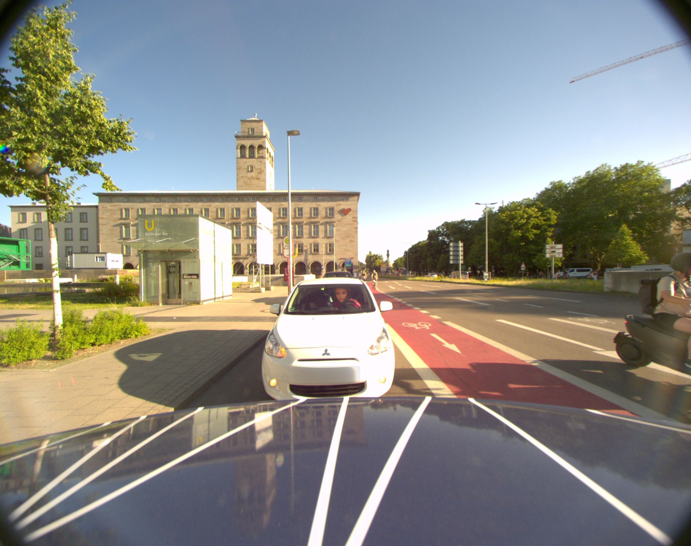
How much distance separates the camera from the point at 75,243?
58314 millimetres

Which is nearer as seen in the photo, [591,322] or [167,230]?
[591,322]

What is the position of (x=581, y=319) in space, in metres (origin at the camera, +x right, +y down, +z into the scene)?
(7.39, 1.37, 7.65)

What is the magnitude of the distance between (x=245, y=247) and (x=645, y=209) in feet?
287

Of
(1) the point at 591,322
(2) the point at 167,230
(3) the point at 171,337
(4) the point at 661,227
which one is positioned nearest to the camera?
(3) the point at 171,337

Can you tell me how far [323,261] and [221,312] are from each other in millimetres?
46322

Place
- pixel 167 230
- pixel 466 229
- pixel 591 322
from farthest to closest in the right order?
pixel 466 229
pixel 167 230
pixel 591 322

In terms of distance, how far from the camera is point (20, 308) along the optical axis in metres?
10.6

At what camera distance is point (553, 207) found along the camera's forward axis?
51773 millimetres

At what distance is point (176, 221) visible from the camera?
1123 cm

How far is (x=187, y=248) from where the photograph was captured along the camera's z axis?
35.3ft

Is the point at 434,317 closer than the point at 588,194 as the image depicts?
Yes

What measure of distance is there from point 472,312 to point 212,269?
12.3 m

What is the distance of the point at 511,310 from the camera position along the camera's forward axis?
31.3 ft

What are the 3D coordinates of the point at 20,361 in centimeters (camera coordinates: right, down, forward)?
(-531, 140, 395)

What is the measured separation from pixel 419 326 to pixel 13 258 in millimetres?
76413

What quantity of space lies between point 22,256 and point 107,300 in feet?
201

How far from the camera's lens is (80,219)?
191 feet

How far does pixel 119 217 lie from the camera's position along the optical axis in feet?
180

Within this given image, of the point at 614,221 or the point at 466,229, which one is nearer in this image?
the point at 614,221

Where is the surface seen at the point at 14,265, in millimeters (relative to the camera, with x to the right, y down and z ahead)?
(-63381, -2028, 46242)

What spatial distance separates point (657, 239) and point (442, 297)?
210ft

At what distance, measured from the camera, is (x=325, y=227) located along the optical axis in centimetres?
5591
